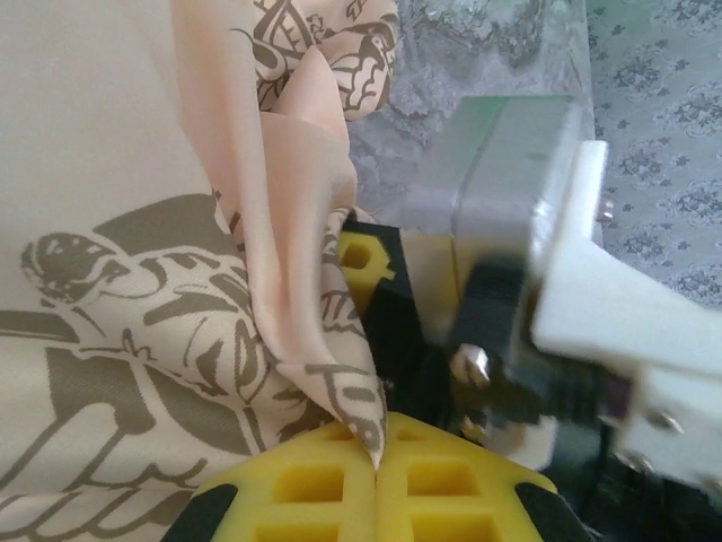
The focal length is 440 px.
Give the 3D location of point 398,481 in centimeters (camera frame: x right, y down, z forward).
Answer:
(0.5, 3.0, 6.4)

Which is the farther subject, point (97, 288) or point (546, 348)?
point (97, 288)

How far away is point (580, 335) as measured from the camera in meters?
0.061

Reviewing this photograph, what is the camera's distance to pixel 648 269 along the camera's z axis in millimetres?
632

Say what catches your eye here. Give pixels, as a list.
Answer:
- shirt (137, 226)

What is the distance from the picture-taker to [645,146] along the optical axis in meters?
0.571

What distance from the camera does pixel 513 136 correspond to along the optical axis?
0.075m

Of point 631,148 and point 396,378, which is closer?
point 396,378

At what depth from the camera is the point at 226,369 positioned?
107 mm

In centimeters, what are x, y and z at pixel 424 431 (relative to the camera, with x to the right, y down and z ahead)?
(1.0, 2.9, 7.9)

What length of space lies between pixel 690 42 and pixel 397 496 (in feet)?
2.125

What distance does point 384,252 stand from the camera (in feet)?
0.458

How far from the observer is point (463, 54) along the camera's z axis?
30.3 centimetres

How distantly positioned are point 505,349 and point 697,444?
0.027 metres

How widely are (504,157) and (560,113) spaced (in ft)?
0.053

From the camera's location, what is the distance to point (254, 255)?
11.9 cm

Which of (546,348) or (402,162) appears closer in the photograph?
(546,348)

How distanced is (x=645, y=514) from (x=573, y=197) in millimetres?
97
